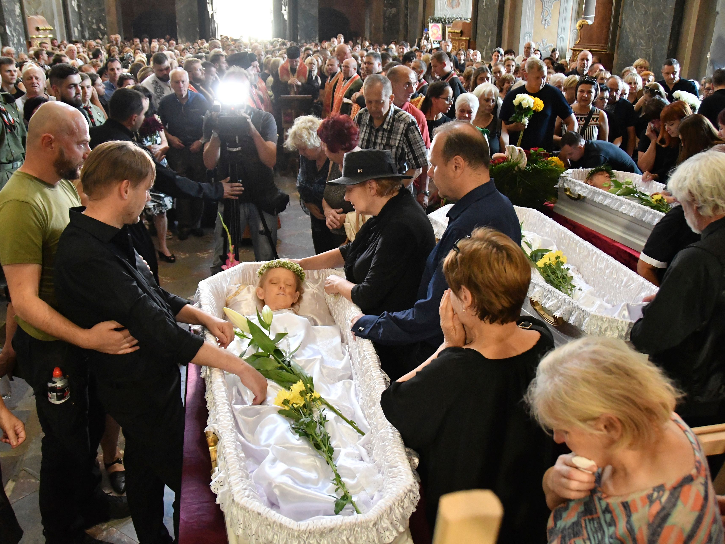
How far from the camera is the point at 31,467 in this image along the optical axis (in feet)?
10.6

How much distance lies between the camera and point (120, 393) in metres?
2.36

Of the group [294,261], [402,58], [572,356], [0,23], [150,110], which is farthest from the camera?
[0,23]

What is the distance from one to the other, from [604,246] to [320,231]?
2246mm

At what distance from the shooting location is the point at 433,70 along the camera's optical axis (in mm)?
8812

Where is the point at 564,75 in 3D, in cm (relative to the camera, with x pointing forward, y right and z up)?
(892, 313, 304)

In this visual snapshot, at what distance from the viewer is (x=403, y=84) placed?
18.3ft

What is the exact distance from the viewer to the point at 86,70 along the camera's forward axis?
8.35m

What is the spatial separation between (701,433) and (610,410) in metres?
0.90

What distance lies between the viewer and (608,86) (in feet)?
22.6

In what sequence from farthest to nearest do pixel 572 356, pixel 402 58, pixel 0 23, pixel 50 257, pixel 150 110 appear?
pixel 0 23 > pixel 402 58 > pixel 150 110 > pixel 50 257 > pixel 572 356

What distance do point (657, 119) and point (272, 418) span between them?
4.27m

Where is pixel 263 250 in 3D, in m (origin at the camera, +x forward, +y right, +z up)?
(5.14, -0.88, 0.19)

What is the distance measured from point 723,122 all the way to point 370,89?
2513 mm

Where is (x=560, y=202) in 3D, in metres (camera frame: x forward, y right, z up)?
(5.05, 1.73, 0.61)

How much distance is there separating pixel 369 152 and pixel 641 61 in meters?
9.06

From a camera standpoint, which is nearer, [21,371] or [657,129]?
[21,371]

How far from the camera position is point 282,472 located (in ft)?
6.61

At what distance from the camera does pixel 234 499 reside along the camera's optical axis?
1.70m

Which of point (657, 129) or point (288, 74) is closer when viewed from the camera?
point (657, 129)

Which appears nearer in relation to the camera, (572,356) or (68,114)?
(572,356)

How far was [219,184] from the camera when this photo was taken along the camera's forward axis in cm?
474

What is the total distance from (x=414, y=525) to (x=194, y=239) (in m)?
5.57
